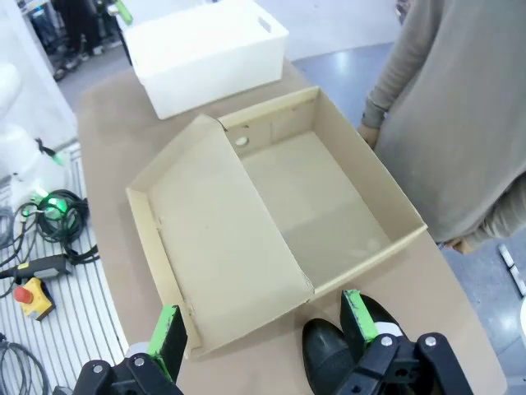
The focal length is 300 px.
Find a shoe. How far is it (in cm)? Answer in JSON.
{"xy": [327, 360], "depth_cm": 40.0}
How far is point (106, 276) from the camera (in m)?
0.504
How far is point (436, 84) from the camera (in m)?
0.473
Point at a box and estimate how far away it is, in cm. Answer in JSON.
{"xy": [265, 184], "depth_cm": 58.7}
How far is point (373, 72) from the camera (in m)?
2.211
